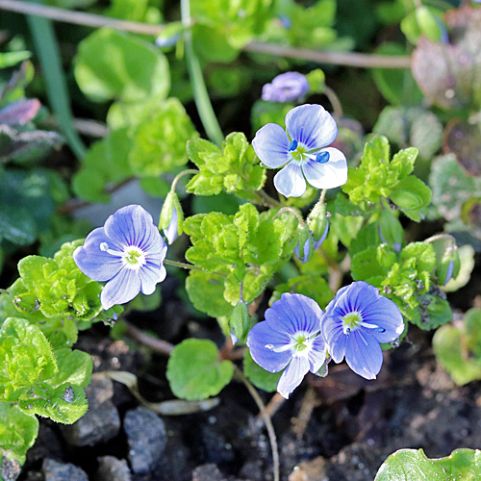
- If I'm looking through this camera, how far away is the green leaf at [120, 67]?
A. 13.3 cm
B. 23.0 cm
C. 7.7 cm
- A.
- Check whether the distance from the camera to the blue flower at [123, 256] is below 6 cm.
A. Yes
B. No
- B.
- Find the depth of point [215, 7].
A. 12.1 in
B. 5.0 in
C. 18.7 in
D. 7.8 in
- B.
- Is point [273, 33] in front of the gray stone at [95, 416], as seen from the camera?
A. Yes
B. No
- B.
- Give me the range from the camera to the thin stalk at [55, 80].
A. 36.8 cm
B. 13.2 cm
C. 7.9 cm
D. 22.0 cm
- B.
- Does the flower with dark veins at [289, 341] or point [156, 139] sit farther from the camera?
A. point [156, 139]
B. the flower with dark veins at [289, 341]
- A.
